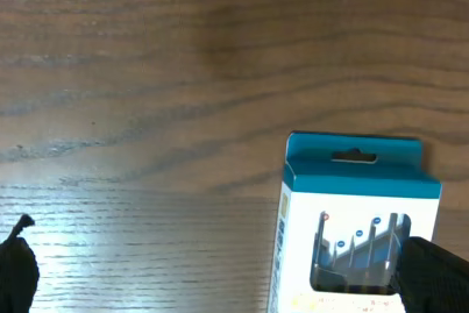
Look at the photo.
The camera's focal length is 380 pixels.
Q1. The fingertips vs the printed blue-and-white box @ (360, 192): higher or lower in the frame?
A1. Lower.

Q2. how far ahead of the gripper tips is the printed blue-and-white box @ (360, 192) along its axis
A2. 8.4 centimeters.

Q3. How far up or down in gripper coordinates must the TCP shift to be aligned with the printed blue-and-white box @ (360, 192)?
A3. 3.3 centimeters down.

